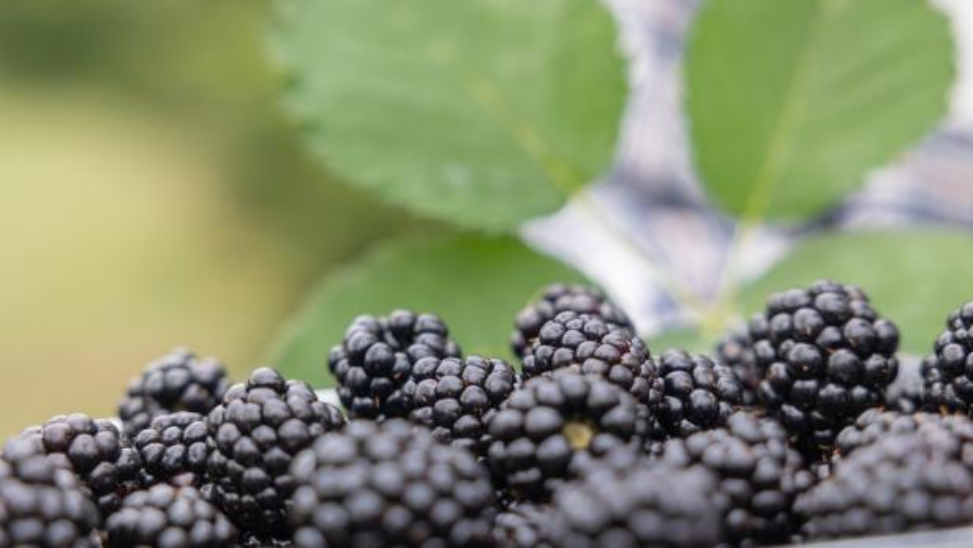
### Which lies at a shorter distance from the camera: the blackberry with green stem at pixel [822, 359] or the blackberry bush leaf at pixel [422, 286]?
blackberry with green stem

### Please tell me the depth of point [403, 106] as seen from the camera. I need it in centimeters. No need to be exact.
35

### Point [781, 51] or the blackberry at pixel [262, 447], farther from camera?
point [781, 51]

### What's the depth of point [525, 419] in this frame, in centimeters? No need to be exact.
22

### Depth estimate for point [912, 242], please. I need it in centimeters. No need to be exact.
32

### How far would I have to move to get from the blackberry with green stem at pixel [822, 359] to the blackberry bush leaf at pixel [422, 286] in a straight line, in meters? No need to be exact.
0.10

